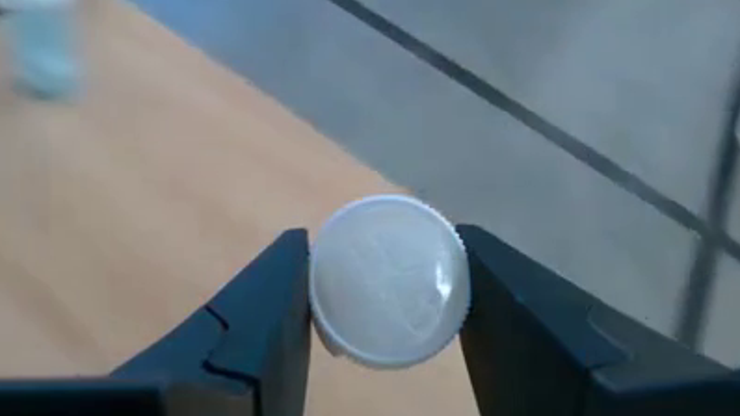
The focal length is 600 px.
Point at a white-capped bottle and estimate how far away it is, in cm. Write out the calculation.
Position in the image: (389, 281)
Edge pixels: (389, 194), (389, 368)
Apparent size = 368 - 194 = 174 px
Actual size ≈ 2.6 cm
Depth = focal length × actual size / apparent size = 600 × 2.6 / 174 = 9.0 cm
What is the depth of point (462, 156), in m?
1.707
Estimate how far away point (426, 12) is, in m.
2.064
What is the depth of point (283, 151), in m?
0.288
